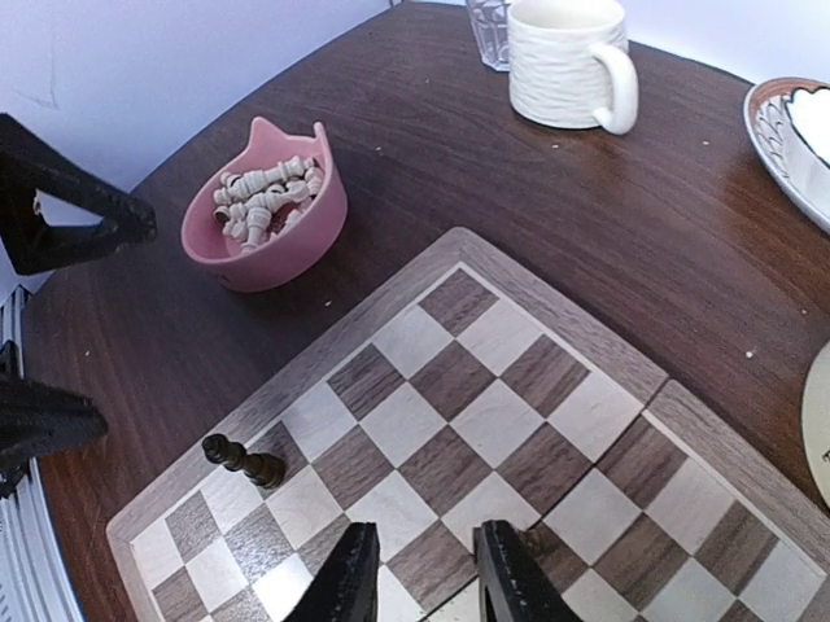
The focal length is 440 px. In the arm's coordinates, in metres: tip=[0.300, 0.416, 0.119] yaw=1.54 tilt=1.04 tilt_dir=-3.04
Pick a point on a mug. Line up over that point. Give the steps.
Mug: pixel (572, 68)
Spot straight below the gripper: (476, 554)
Offset right in the image ≈ 0.100 m
Offset up in the image ≈ 0.280 m
Image right, in the arm's axes = (cos(yaw), sin(yaw)) = (cos(1.54), sin(1.54)) = (0.031, 1.000)
Image up, in the arm's axes = (-sin(yaw), cos(yaw)) = (-1.000, 0.031)
Move = offset right × image right + offset up × image up = 0.100 × (0.031, 1.000) + 0.280 × (-1.000, 0.031) = (-0.277, 0.109) m
Goal = tip + move = (0.300, 0.416) + (-0.277, 0.109) = (0.023, 0.525) m
Length of the move = √((-0.277)² + 0.109²) = 0.298 m
Lined up already (within 0.02 m)? 0.298 ≥ 0.02, so no
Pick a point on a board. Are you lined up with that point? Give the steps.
Board: pixel (468, 398)
Spot straight below the gripper: (476, 554)
Offset right in the image ≈ 0.001 m
Offset up in the image ≈ 0.069 m
Image right, in the arm's axes = (cos(yaw), sin(yaw)) = (cos(1.54), sin(1.54)) = (0.031, 1.000)
Image up, in the arm's axes = (-sin(yaw), cos(yaw)) = (-1.000, 0.031)
Move = offset right × image right + offset up × image up = 0.001 × (0.031, 1.000) + 0.069 × (-1.000, 0.031) = (-0.069, 0.003) m
Goal = tip + move = (0.300, 0.416) + (-0.069, 0.003) = (0.231, 0.419) m
Length of the move = √((-0.069)² + 0.003²) = 0.069 m
Lined up (within 0.02 m)? 0.069 ≥ 0.02, so no
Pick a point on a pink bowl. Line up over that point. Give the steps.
Pink bowl: pixel (287, 255)
Spot straight below the gripper: (476, 554)
Offset right in the image ≈ -0.109 m
Offset up in the image ≈ 0.179 m
Image right, in the arm's axes = (cos(yaw), sin(yaw)) = (cos(1.54), sin(1.54)) = (0.031, 1.000)
Image up, in the arm's axes = (-sin(yaw), cos(yaw)) = (-1.000, 0.031)
Move = offset right × image right + offset up × image up = -0.109 × (0.031, 1.000) + 0.179 × (-1.000, 0.031) = (-0.182, -0.103) m
Goal = tip + move = (0.300, 0.416) + (-0.182, -0.103) = (0.118, 0.313) m
Length of the move = √((-0.182)² + (-0.103)²) = 0.209 m
Lined up already (within 0.02 m)? 0.209 ≥ 0.02, so no
